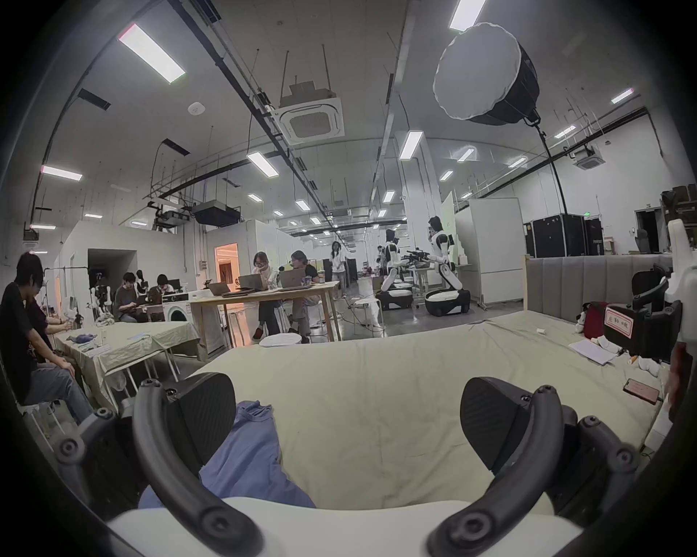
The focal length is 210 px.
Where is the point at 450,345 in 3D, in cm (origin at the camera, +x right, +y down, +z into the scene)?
(47.8, 31.5, 86.8)

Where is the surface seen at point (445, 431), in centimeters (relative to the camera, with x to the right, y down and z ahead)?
(23.4, 36.9, 37.6)

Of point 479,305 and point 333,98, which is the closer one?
point 333,98

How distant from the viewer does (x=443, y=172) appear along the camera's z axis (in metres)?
6.985

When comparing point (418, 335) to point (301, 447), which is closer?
point (301, 447)

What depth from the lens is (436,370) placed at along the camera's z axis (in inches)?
26.94

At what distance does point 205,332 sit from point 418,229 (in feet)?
18.932

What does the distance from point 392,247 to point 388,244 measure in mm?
92

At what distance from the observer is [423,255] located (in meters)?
2.911

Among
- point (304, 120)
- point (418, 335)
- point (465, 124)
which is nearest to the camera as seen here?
point (418, 335)

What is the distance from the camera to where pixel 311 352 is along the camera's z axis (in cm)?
102.9

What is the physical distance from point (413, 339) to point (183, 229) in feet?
27.604

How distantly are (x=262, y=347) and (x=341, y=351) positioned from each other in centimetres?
51.9

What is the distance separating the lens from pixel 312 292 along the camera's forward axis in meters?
1.927

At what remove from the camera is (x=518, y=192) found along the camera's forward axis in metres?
5.734

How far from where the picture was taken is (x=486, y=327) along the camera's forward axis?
982 millimetres

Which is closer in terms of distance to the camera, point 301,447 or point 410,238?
point 301,447

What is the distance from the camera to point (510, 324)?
3.056ft

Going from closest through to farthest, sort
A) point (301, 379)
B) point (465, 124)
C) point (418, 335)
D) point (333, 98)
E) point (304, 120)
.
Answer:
point (301, 379) < point (418, 335) < point (333, 98) < point (304, 120) < point (465, 124)

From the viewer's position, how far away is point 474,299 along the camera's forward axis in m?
3.235

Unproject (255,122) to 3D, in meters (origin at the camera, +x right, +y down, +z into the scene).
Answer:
(-2.371, -3.999, 3.912)

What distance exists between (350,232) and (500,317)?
8.013 meters

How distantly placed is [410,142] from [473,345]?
4337 mm
